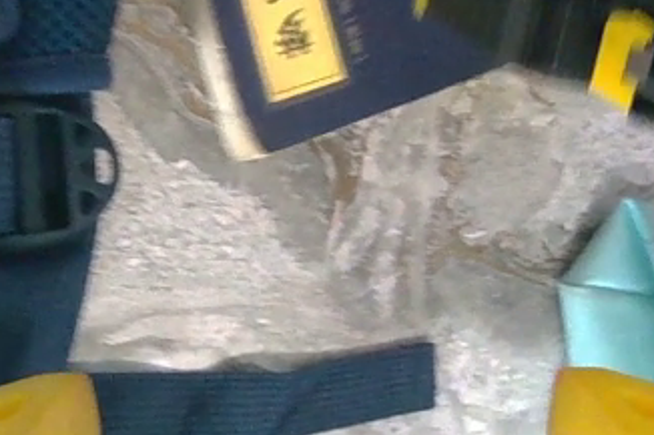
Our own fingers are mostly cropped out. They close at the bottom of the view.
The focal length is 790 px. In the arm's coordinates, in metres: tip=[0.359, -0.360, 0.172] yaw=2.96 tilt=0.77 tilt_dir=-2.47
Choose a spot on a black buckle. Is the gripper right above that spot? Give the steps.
Black buckle: at (29, 171)
Going straight down, the gripper lands at: (85, 314)
Offset right in the picture ≈ -0.014 m
Offset up in the picture ≈ 0.032 m
Picture right, in the arm's axes = (cos(yaw), sin(yaw)) = (cos(2.96), sin(2.96)) = (-0.984, 0.181)
Picture up, in the arm's axes = (-sin(yaw), cos(yaw)) = (-0.181, -0.984)
Move = offset right · picture right + offset up · picture up = -0.014 · (-0.984, 0.181) + 0.032 · (-0.181, -0.984) = (0.008, -0.034) m
New position = tip + move = (0.359, -0.360) + (0.008, -0.034) = (0.367, -0.394) m
Distance to move = √(0.008² + (-0.034)²) = 0.035 m
Lined up (within 0.02 m)? 0.035 ≥ 0.02, so no
